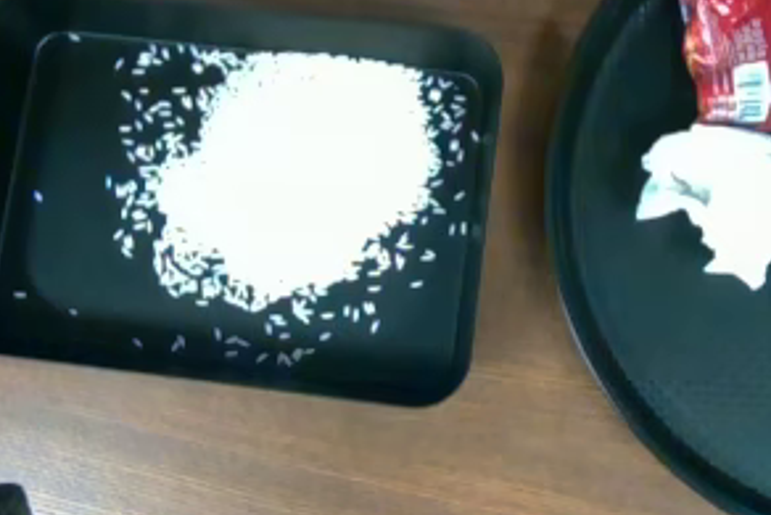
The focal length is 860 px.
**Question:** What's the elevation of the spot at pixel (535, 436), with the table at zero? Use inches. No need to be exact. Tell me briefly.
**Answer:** It's 0 inches up.

